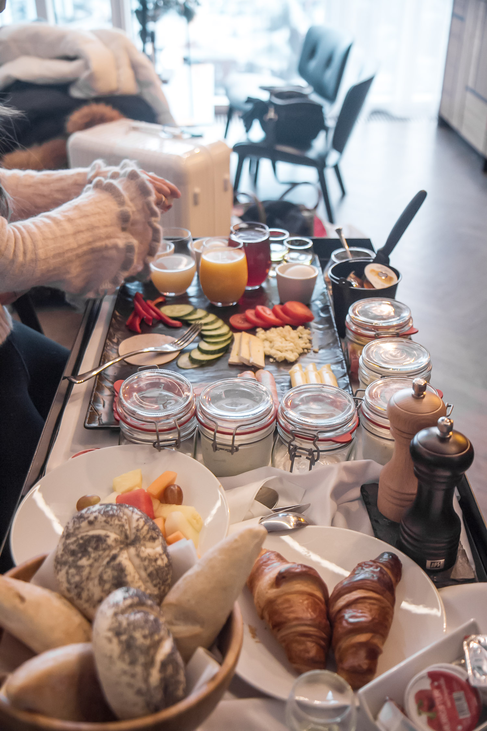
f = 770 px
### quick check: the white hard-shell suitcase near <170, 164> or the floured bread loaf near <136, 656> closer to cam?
The floured bread loaf

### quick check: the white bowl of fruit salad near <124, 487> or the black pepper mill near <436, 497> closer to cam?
The black pepper mill

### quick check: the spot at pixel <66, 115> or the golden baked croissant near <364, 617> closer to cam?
The golden baked croissant near <364, 617>

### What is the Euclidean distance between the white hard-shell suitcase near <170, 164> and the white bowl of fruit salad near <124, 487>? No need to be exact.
About 110 centimetres

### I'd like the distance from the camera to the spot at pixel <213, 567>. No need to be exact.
About 60 centimetres

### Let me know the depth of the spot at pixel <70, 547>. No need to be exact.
About 60 centimetres

